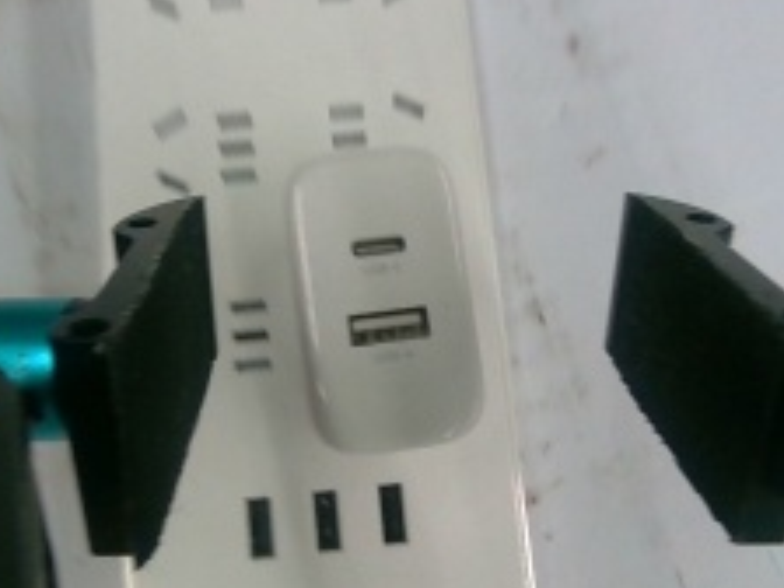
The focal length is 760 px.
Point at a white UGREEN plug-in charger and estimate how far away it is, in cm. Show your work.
Pixel: (376, 236)
Endpoints: (365, 150), (403, 445)
Span in the image = sqrt((403 - 365)^2 + (445 - 150)^2) = 297 px
Physical span: about 6.6 cm
Depth = focal length * physical span / span in the image = 760 * 6.6 / 297 = 16.9 cm
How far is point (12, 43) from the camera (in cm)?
20.1
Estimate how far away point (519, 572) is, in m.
0.161
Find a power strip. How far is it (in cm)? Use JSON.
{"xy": [288, 78], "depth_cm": 17.3}
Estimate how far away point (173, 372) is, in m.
0.094
